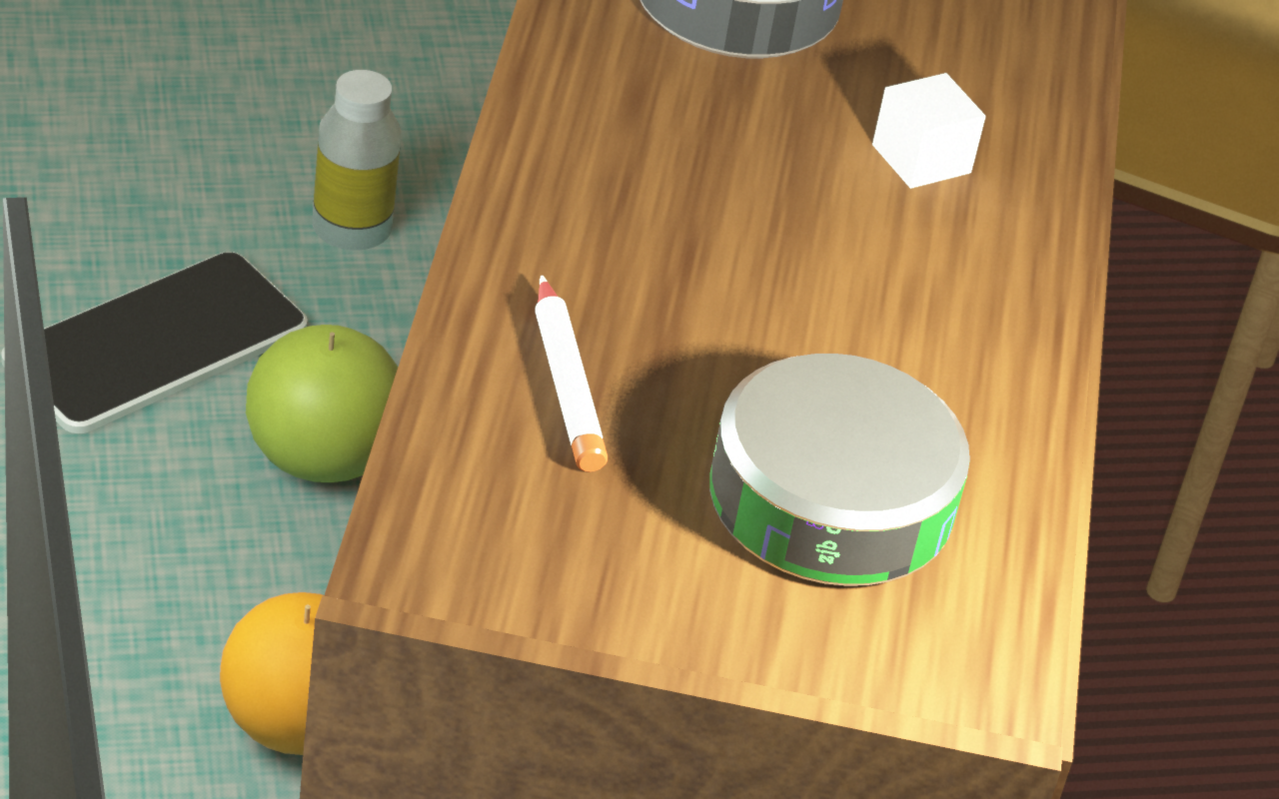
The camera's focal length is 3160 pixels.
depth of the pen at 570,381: 4 feet
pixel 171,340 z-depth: 5 feet
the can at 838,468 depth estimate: 3 feet
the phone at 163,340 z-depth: 5 feet
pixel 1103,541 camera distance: 10 feet
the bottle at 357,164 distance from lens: 6 feet
